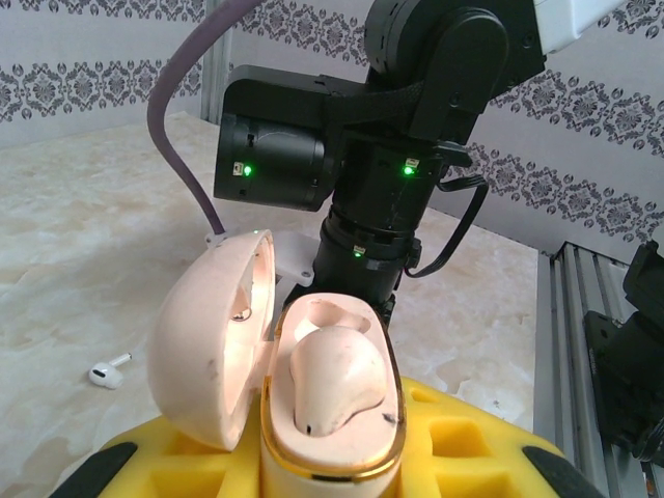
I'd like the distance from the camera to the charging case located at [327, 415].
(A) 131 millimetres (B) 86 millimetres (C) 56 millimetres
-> (C) 56 millimetres
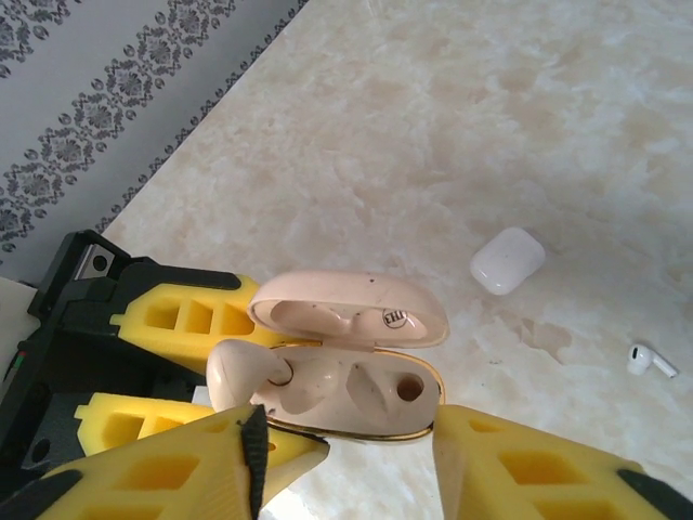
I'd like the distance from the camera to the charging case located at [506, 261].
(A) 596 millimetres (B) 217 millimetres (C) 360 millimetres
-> (C) 360 millimetres
